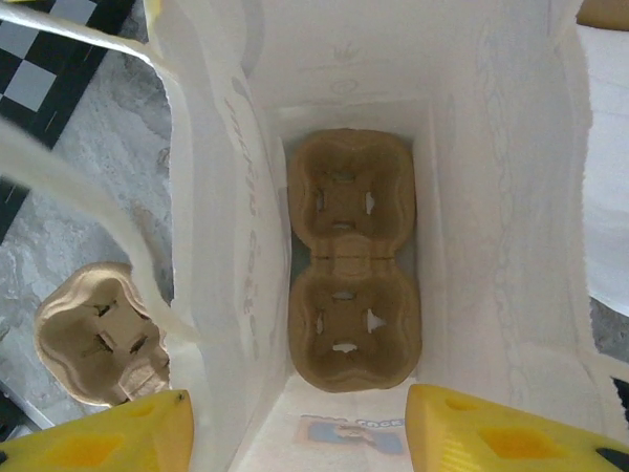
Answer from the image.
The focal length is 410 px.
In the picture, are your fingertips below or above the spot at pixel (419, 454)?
above
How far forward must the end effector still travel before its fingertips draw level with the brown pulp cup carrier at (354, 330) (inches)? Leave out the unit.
9.0
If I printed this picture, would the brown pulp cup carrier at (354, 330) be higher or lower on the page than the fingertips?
higher
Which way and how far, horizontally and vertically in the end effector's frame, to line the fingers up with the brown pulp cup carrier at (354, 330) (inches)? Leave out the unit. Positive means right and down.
[2.1, 5.8]
